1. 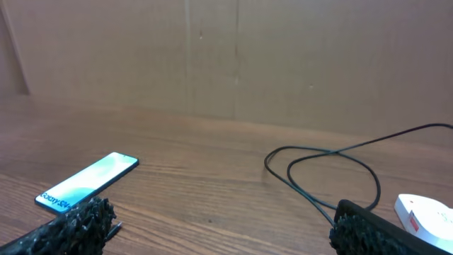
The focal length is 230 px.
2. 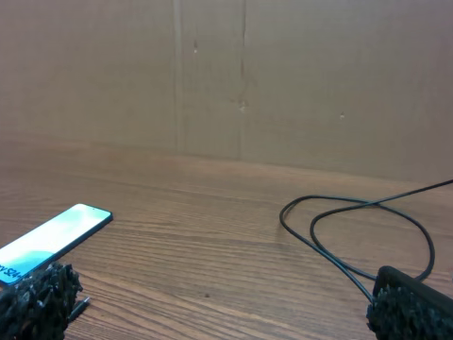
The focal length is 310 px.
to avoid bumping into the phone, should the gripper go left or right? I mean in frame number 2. right
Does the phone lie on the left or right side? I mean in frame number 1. left
